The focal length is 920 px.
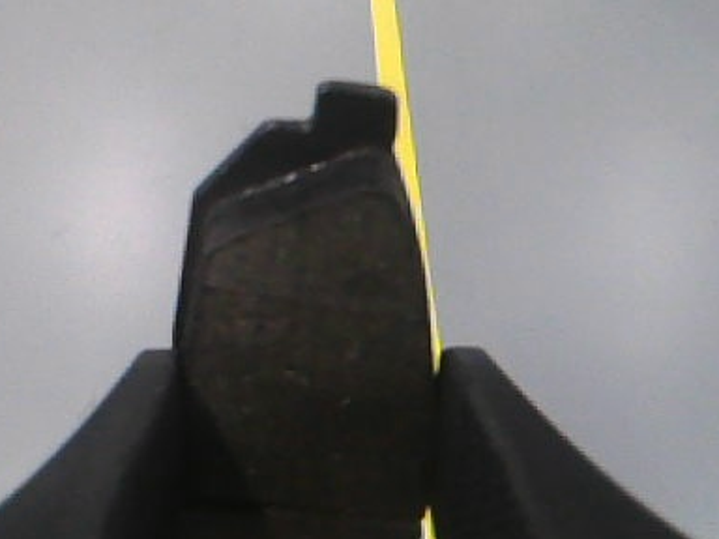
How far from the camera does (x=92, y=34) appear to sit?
69.40 inches

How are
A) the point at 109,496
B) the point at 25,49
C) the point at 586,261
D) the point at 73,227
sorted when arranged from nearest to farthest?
the point at 109,496 < the point at 73,227 < the point at 586,261 < the point at 25,49

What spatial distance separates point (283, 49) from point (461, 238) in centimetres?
57.0

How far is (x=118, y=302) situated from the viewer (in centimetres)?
134.5

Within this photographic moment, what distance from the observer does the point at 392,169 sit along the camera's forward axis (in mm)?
129

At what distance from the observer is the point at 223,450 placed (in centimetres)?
12.8

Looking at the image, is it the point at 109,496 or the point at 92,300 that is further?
the point at 92,300

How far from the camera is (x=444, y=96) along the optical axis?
1806 millimetres

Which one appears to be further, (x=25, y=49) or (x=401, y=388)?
(x=25, y=49)

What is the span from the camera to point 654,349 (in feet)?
4.75

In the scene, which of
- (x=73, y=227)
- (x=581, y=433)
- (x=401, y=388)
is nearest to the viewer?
(x=401, y=388)

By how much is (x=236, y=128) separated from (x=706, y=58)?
3.501 feet

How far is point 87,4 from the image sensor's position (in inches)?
71.86

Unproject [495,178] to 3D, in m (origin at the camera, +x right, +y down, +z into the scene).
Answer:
(0.243, -0.163, 1.660)

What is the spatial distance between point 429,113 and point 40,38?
30.24 inches

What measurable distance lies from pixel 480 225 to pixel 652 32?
799 millimetres

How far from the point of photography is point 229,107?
5.486 feet

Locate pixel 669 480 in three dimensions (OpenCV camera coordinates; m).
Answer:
(0.413, 0.279, 1.300)

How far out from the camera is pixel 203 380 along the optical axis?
0.12 m

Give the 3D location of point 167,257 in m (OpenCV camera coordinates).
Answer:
(-0.295, -0.018, 1.409)

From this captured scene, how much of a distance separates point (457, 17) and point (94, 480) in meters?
2.01

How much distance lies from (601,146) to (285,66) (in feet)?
2.05

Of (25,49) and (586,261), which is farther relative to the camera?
(25,49)
